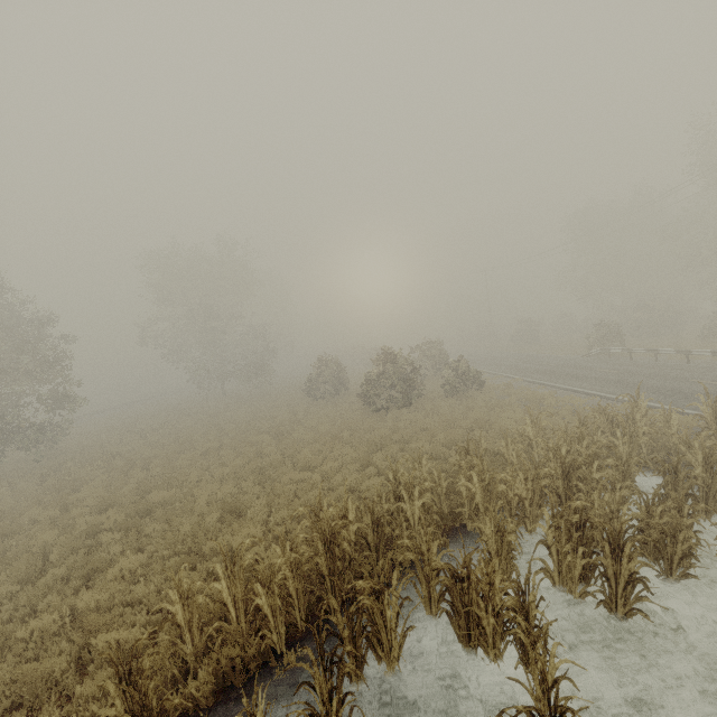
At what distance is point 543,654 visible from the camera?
4.27 metres

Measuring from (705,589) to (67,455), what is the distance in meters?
29.9

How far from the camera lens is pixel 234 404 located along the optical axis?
110 feet

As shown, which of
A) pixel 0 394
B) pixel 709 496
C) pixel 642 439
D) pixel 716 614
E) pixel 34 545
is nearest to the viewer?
pixel 716 614

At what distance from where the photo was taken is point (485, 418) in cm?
1611

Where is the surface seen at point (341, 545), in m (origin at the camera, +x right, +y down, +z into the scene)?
(-0.32, 3.41, 6.55)

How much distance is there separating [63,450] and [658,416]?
31.6 m

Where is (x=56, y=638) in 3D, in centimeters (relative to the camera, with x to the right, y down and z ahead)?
(-562, 520, 667)

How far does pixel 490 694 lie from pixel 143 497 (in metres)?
13.4

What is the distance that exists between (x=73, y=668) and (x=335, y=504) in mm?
4924

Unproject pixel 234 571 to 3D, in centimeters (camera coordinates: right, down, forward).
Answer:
(-200, 345, 579)

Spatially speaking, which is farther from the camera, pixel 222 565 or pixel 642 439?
pixel 642 439

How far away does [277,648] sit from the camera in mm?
5859

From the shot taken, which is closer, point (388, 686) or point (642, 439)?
point (388, 686)

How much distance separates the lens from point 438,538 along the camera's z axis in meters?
7.98

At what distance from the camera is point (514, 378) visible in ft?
81.6

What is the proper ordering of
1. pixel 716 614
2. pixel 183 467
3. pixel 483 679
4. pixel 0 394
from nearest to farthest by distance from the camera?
pixel 483 679
pixel 716 614
pixel 183 467
pixel 0 394

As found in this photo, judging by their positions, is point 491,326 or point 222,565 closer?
point 222,565

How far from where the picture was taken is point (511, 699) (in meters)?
4.88

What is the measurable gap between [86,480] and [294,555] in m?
15.6
